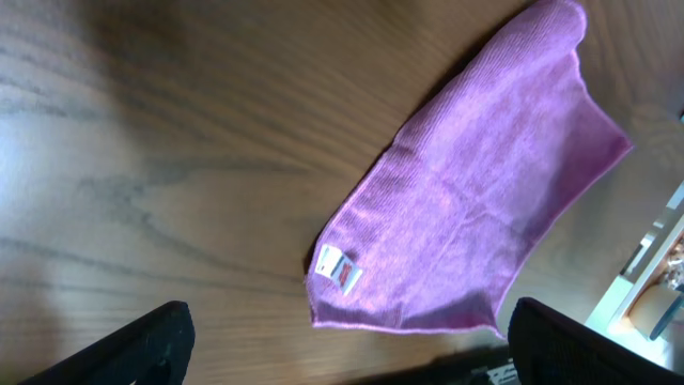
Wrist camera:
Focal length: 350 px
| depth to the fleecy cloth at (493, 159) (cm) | 30.5 |
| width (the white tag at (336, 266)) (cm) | 2.0 |
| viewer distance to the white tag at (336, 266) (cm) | 25.3 |
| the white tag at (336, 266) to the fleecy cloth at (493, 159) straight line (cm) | 16.8 |
